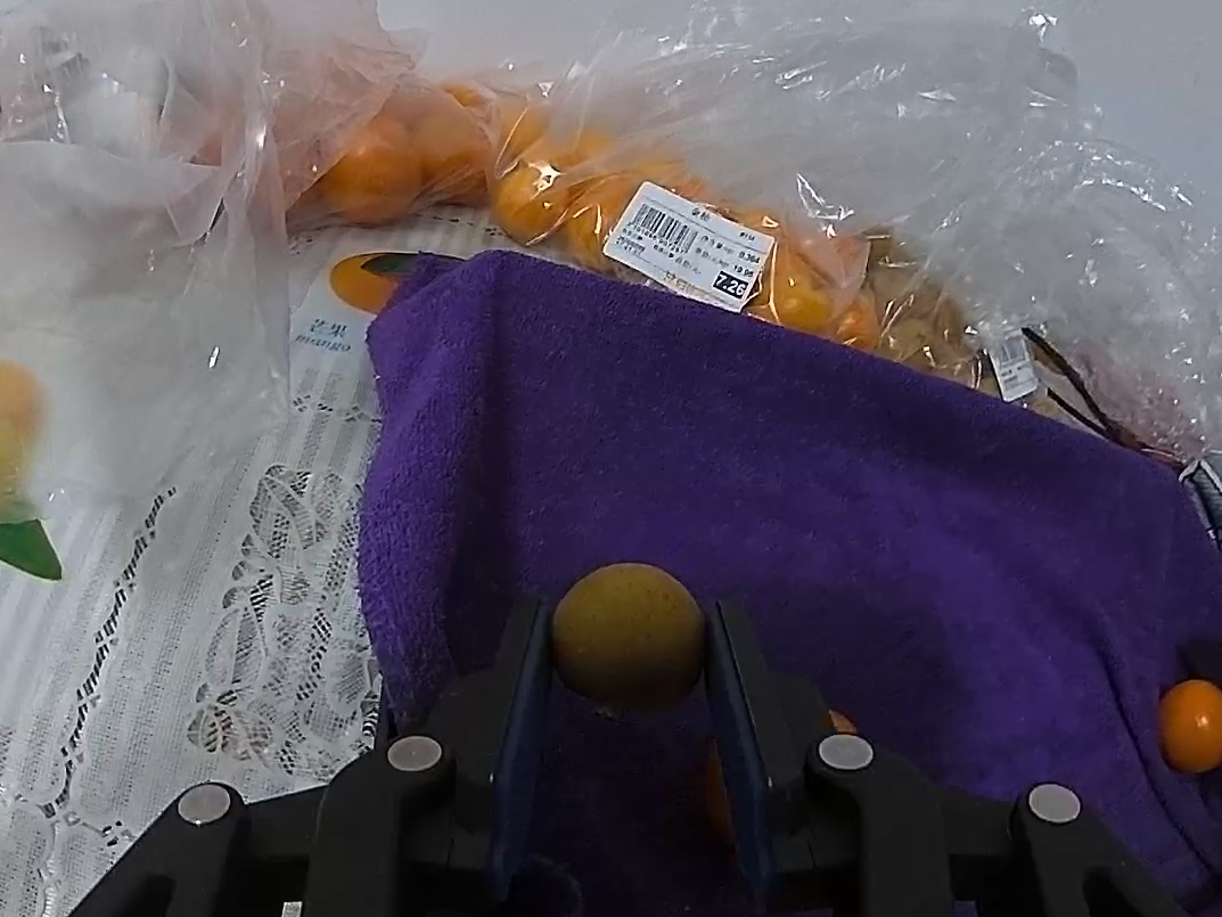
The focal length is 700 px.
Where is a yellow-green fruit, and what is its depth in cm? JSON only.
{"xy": [628, 630], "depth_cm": 11.0}
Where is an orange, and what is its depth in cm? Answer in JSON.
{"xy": [375, 178], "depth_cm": 23.0}
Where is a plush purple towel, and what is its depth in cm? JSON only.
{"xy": [982, 579], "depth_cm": 21.0}
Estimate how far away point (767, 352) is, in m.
0.208
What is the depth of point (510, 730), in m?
0.085
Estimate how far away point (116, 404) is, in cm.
15.0
